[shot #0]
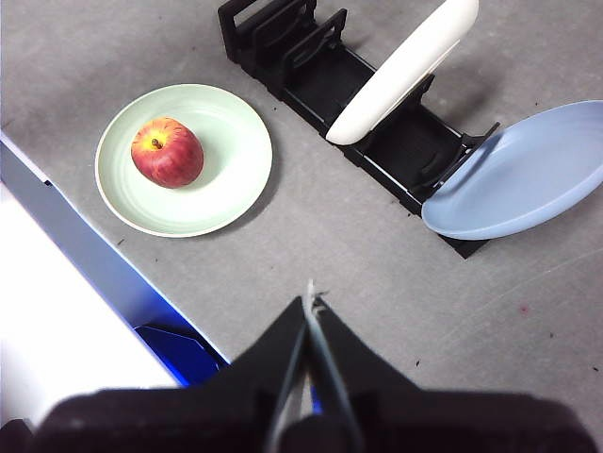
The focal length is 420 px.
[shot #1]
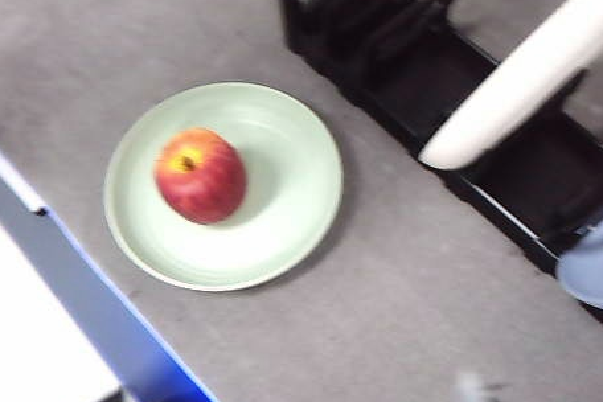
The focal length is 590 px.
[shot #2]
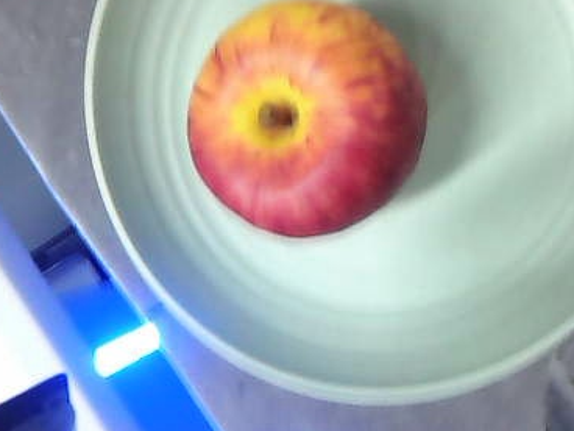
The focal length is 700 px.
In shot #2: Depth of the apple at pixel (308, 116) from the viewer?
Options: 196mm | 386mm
196mm
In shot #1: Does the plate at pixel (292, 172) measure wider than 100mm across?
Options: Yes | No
Yes
